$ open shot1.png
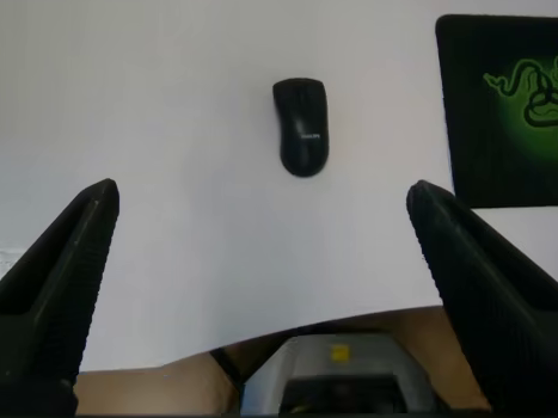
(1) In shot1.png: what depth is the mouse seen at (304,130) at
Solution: roughly 16.1 inches
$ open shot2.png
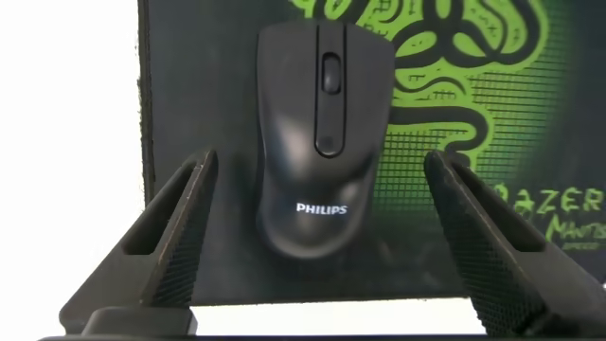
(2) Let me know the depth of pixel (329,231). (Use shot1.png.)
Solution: roughly 17.2 inches
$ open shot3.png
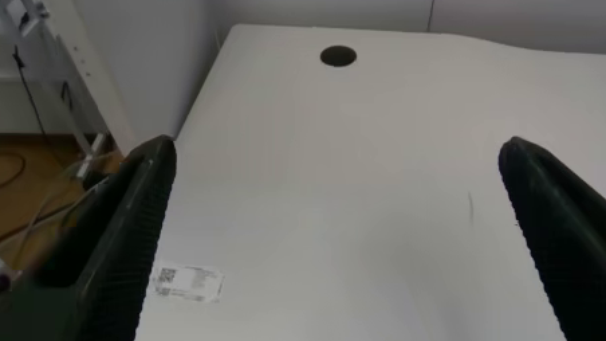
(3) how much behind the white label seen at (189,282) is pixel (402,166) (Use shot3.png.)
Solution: roughly 3.6 inches
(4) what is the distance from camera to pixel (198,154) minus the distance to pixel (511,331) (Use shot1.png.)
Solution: roughly 13.2 inches
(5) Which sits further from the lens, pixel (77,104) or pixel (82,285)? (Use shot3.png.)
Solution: pixel (77,104)
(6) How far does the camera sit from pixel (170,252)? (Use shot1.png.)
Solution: roughly 15.5 inches
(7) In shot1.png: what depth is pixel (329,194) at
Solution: roughly 17.4 inches
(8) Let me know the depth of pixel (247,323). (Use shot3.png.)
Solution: roughly 16.7 inches
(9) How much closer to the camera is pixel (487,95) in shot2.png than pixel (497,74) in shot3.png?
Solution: 19.7 inches
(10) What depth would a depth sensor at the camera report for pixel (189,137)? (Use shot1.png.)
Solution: roughly 16.4 inches
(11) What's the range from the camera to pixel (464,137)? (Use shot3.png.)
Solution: roughly 22.6 inches
